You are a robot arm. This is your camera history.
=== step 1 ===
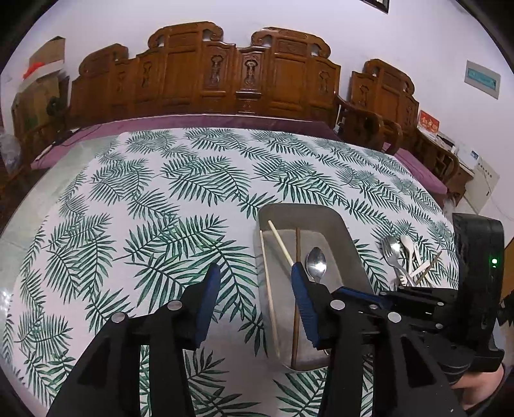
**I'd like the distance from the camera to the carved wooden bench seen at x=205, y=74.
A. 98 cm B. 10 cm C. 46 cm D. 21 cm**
A. 98 cm

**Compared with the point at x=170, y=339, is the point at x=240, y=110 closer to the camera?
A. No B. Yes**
A. No

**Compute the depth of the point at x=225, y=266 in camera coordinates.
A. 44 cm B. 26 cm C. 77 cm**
B. 26 cm

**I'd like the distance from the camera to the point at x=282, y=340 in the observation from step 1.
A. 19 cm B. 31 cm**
A. 19 cm

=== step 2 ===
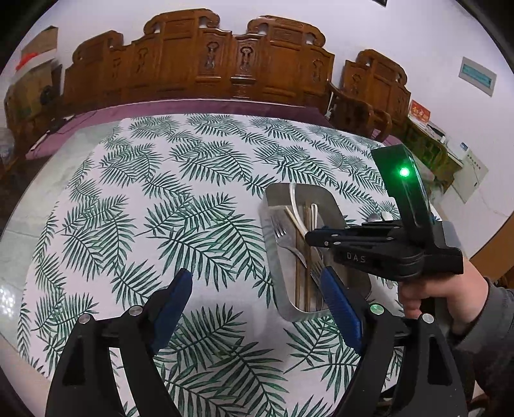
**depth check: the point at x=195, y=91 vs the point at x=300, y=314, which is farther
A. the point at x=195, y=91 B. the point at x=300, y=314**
A. the point at x=195, y=91

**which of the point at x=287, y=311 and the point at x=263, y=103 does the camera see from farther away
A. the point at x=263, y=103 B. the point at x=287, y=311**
A. the point at x=263, y=103

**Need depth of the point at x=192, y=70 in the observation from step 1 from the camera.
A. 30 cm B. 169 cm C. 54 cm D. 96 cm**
D. 96 cm

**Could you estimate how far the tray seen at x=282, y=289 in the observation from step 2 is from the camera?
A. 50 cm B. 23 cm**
B. 23 cm

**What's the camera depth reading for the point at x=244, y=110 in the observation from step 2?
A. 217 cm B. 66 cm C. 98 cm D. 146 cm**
C. 98 cm

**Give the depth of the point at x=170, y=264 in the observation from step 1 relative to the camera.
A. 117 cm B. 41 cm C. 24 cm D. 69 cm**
C. 24 cm

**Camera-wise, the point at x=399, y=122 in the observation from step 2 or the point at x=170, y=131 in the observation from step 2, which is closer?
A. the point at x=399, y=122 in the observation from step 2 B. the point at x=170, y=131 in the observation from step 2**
B. the point at x=170, y=131 in the observation from step 2

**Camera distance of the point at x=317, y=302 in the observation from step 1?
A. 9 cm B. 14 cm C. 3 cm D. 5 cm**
A. 9 cm

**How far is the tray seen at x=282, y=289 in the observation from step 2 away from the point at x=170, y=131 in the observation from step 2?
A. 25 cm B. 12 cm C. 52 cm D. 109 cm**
C. 52 cm

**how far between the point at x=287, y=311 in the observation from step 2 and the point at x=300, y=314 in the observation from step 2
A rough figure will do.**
2 cm

